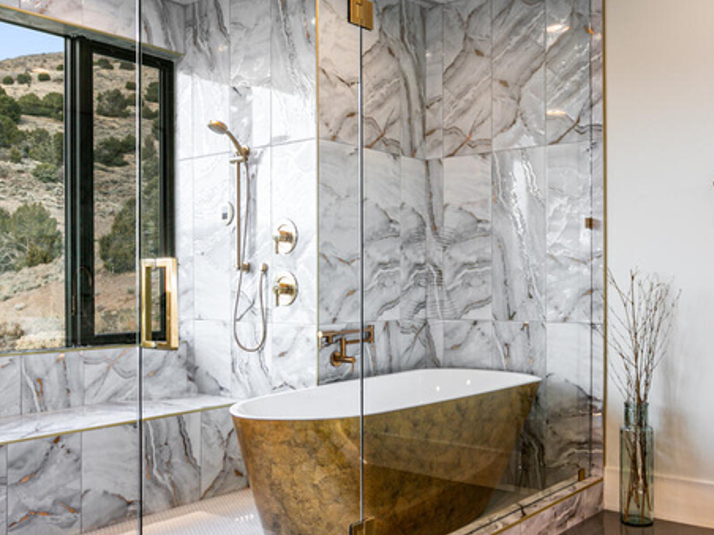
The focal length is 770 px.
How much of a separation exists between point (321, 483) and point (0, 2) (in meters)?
2.22

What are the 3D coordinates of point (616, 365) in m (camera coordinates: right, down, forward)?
(1.27, 0.48, 3.68)

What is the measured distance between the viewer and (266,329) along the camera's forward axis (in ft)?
7.38

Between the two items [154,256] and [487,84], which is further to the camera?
[487,84]

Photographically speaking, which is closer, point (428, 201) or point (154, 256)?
point (154, 256)

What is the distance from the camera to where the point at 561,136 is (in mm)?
3502

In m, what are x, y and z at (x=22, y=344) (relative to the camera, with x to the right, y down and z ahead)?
(-1.34, 0.32, 3.15)

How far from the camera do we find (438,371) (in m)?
2.83

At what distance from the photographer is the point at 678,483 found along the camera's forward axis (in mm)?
3483

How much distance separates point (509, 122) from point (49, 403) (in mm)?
2181

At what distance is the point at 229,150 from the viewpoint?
84.9 inches

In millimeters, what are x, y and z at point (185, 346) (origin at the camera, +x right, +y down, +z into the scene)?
(-456, 214, 2079)

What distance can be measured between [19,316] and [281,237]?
56.7 inches

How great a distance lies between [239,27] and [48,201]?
118cm

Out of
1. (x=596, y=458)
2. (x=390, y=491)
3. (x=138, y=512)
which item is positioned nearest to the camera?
(x=138, y=512)

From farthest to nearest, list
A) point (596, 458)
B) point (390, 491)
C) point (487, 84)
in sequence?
point (596, 458) → point (487, 84) → point (390, 491)

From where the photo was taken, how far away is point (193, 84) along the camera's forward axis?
2088 mm

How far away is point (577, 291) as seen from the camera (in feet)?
11.8

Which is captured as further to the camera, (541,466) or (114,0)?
(541,466)

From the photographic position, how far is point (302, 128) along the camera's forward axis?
7.70 feet

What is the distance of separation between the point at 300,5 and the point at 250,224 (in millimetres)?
710

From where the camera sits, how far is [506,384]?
3173 mm

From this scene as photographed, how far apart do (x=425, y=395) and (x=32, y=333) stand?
160 cm
